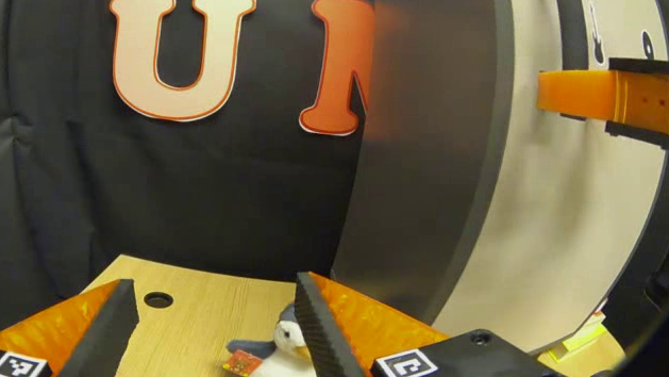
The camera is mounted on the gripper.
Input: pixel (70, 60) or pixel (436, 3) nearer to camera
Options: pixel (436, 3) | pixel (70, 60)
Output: pixel (436, 3)
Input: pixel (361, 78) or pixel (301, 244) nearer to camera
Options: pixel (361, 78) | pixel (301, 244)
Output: pixel (361, 78)
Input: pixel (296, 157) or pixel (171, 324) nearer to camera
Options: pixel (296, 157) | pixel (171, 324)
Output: pixel (171, 324)
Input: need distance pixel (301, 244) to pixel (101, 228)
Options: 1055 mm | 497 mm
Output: 497 mm
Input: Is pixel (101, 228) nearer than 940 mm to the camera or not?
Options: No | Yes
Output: Yes
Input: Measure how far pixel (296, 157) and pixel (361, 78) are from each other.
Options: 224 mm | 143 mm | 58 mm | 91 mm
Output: 224 mm
